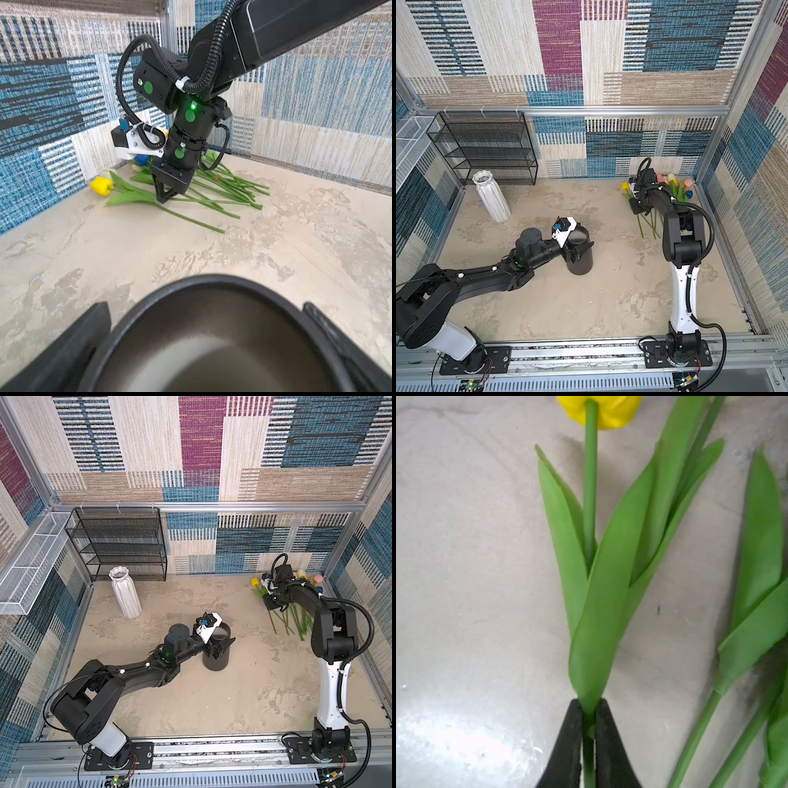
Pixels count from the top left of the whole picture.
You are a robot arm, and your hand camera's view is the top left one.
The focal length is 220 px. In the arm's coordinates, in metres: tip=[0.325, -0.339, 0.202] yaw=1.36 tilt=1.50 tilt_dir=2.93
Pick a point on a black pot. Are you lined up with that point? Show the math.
Black pot: pixel (206, 280)
Going straight down, the gripper lands at: (200, 316)
Gap right in the image ~ 0.004 m
Gap up in the image ~ -0.002 m
Image right, in the arm's axes = (cos(yaw), sin(yaw)) = (cos(1.36), sin(1.36)) = (0.209, 0.978)
Image up, in the arm's axes = (-sin(yaw), cos(yaw)) = (-0.978, 0.209)
Move = gap right * image right + gap up * image up = 0.004 * (0.209, 0.978) + (-0.002) * (-0.978, 0.209) = (0.003, 0.003) m
New position = tip + move = (0.325, -0.339) + (0.003, 0.003) = (0.328, -0.336) m
Length of the move = sqrt(0.003**2 + 0.003**2) = 0.004 m
Lined up (within 0.02 m)? 0.004 < 0.02, so yes
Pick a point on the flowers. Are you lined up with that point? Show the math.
Flowers: pixel (226, 185)
Going straight down, the gripper lands at: (200, 316)
Gap right in the image ~ 0.058 m
Gap up in the image ~ 0.389 m
Image right, in the arm's axes = (cos(yaw), sin(yaw)) = (cos(1.36), sin(1.36)) = (0.209, 0.978)
Image up, in the arm's axes = (-sin(yaw), cos(yaw)) = (-0.978, 0.209)
Move = gap right * image right + gap up * image up = 0.058 * (0.209, 0.978) + 0.389 * (-0.978, 0.209) = (-0.368, 0.138) m
New position = tip + move = (0.325, -0.339) + (-0.368, 0.138) = (-0.043, -0.201) m
Length of the move = sqrt((-0.368)**2 + 0.138**2) = 0.393 m
Lined up (within 0.02 m)? 0.393 >= 0.02, so no
